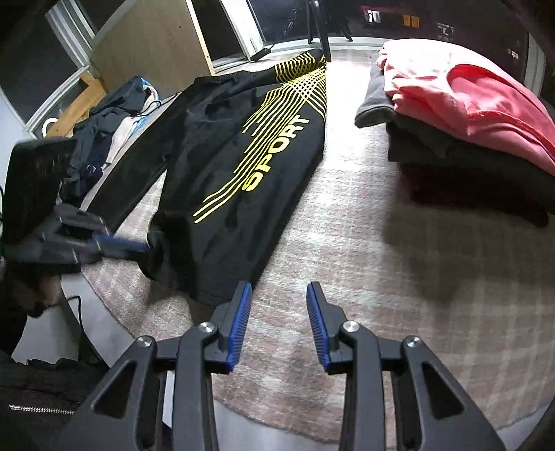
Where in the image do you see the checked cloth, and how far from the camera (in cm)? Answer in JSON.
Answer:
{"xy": [382, 260], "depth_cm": 13.8}

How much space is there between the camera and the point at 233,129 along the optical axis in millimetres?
258

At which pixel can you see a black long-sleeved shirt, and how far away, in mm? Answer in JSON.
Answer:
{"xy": [243, 167], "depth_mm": 211}

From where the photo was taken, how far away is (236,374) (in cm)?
12.6

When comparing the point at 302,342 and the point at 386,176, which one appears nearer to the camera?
the point at 302,342

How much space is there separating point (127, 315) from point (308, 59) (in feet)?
1.555

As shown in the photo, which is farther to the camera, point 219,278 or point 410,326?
point 219,278

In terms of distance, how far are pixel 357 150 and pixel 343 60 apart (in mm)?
307

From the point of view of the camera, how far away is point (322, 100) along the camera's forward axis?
9.12 inches

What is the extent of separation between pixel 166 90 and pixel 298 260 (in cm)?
67.8

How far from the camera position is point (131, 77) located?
1.474 ft

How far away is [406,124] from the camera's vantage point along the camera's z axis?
0.104 meters

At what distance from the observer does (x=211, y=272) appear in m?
0.160

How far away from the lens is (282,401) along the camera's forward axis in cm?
10.9

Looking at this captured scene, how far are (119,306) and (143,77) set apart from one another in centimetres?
69.2

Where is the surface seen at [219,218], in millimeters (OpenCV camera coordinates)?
(-52, -9, 183)

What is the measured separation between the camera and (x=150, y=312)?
0.170 metres

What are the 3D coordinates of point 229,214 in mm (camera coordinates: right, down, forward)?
(-43, -13, 183)

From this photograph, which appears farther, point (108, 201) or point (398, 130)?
point (108, 201)
